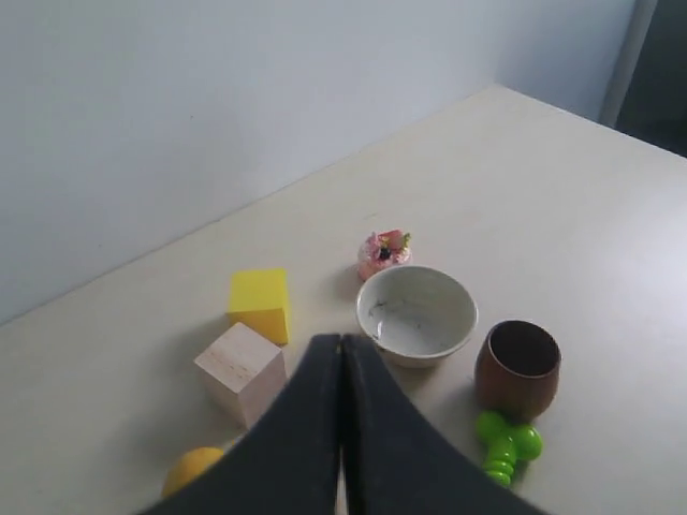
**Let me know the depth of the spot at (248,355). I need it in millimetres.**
Roughly 511 millimetres.

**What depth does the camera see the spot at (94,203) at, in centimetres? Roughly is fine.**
Approximately 63 centimetres.

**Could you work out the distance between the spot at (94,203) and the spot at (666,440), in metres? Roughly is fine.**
Close to 0.65 metres.

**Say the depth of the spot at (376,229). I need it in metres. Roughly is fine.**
0.74 metres from the camera.

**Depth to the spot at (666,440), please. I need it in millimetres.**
It's about 497 millimetres away.

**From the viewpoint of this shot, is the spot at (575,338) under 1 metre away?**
yes

